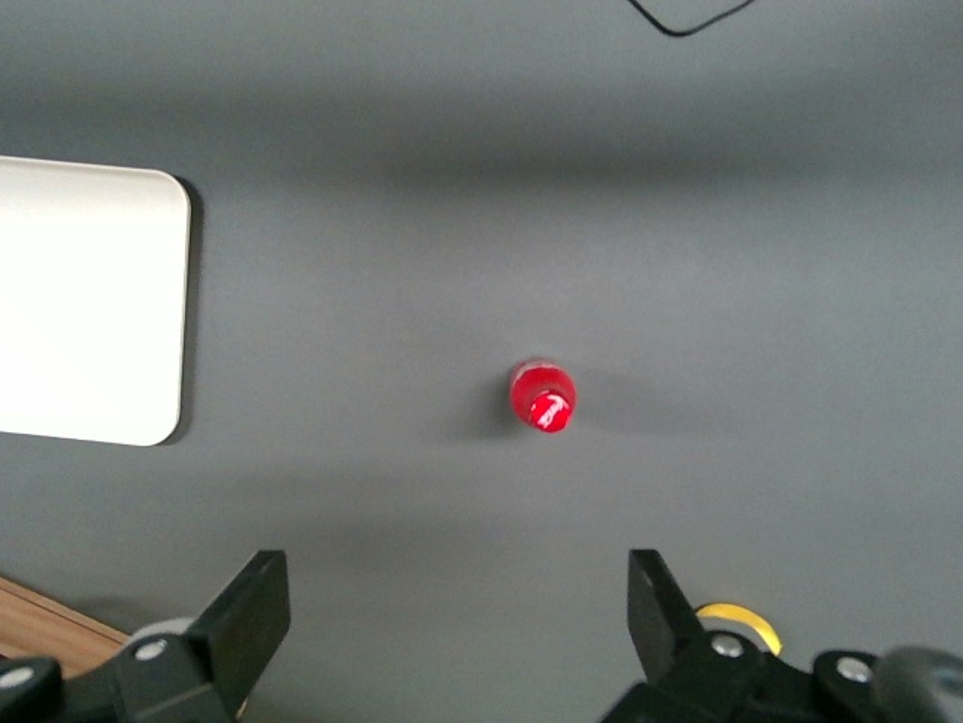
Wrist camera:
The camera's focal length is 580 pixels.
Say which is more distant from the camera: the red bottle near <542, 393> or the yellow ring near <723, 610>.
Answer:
The yellow ring
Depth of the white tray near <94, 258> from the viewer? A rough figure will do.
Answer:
23 inches
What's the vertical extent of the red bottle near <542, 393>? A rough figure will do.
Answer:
7 inches
